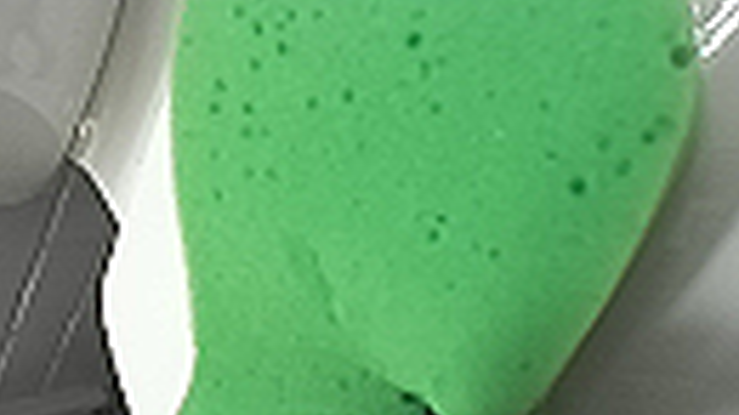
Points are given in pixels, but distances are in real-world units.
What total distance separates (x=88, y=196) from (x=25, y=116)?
1.092 feet

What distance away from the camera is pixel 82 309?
0.758m

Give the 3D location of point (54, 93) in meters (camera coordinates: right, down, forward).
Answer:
(-0.211, -0.076, 0.332)

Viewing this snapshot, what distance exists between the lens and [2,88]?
312 millimetres

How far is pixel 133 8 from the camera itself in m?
0.327

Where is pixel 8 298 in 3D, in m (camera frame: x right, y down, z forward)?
(-0.470, 0.118, 0.656)

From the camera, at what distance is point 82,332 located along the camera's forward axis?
790 millimetres

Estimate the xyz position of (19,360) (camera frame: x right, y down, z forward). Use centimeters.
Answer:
(-51.2, 22.5, 74.0)

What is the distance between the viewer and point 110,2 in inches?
12.53

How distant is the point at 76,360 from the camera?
2.704 ft

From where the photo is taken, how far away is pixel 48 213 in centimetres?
61.4

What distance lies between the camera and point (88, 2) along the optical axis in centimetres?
31.2

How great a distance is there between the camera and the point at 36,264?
651 millimetres
